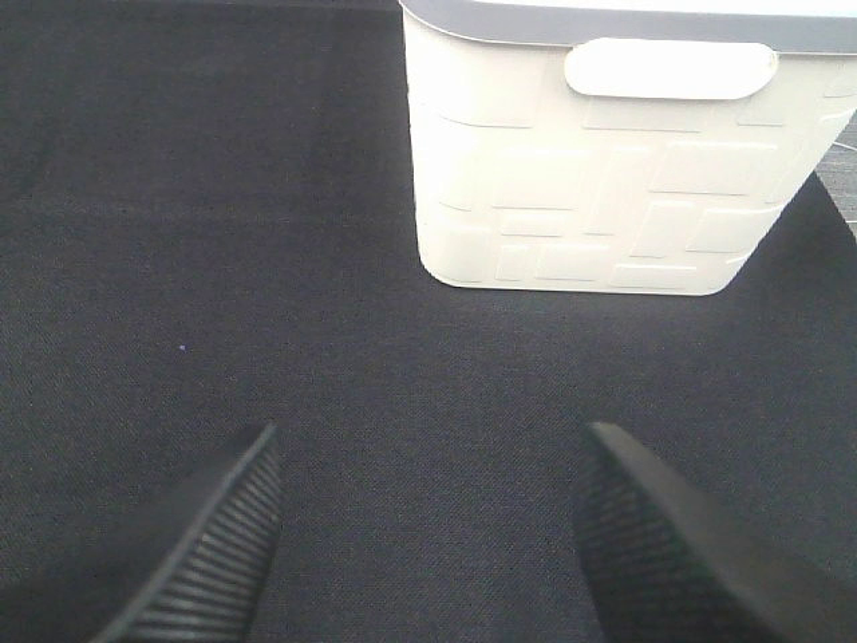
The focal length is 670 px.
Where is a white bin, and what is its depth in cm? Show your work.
Position in the image: (604, 146)
Endpoints: (411, 148), (829, 148)
Apparent size = 829 - 411 = 418 px
Actual size ≈ 21.0 cm
Distance from the camera = focal length * actual size / apparent size = 670 * 21.0 / 418 = 33.7 cm
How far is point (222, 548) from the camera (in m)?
0.097
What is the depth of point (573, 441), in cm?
37.9
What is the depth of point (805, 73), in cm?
29.8
